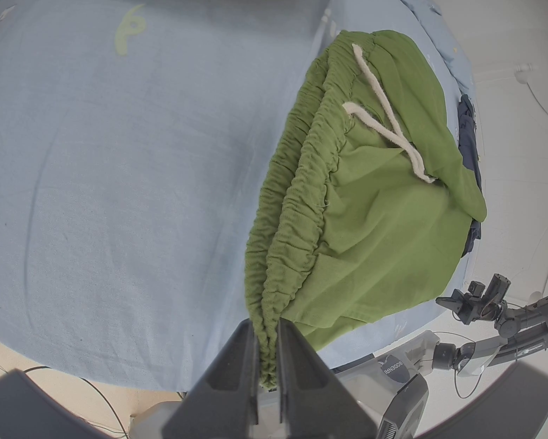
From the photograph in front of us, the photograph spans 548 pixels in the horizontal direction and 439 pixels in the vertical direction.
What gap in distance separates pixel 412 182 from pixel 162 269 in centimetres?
23.3

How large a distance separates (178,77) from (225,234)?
107 millimetres

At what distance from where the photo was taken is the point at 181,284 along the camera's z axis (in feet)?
0.338

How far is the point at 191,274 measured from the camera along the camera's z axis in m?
0.106

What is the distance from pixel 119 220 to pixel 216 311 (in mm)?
86

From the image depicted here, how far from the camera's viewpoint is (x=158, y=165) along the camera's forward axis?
0.092m

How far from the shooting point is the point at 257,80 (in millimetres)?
112

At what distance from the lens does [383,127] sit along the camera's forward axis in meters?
0.134

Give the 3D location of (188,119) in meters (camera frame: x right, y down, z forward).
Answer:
(-0.052, -0.062, 0.096)

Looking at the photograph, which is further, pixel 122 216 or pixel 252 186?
pixel 252 186

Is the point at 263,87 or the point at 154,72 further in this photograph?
the point at 263,87

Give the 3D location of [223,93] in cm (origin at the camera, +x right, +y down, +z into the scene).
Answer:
(-3.2, -8.3, 10.4)

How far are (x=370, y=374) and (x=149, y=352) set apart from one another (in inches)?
12.87

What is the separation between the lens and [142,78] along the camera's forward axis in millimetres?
79

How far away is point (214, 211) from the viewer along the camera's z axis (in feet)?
0.358

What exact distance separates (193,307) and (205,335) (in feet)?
0.084

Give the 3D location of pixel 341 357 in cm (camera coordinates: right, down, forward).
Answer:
(8.8, 17.5, 19.0)

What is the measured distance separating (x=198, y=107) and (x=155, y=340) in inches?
6.18

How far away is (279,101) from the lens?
0.398 ft

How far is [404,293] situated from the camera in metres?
0.191
